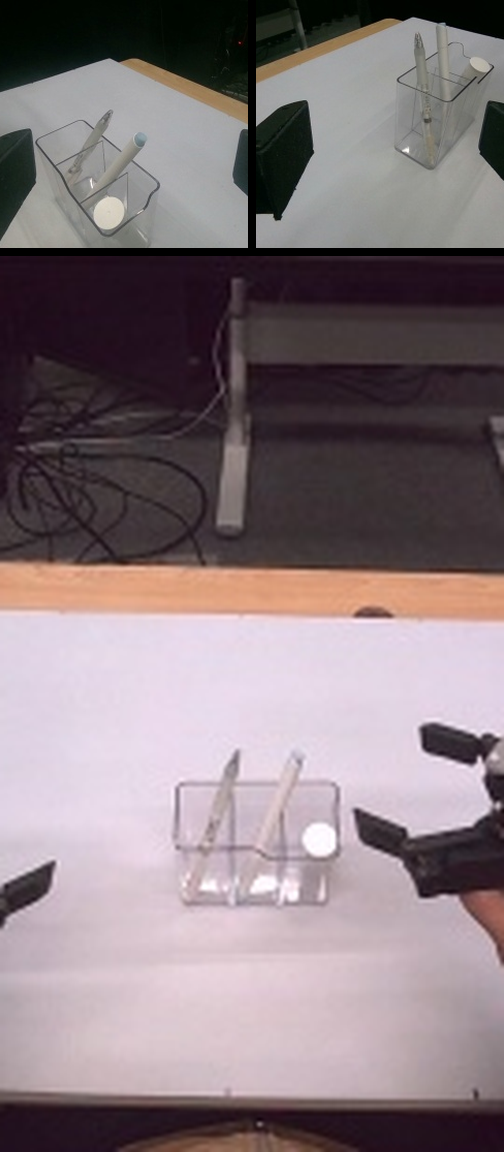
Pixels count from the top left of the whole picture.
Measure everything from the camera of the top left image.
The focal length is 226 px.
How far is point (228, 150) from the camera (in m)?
0.36
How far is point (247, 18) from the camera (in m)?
1.73
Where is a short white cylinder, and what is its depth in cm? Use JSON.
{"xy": [109, 213], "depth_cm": 18.5}
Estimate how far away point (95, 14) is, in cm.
104.1
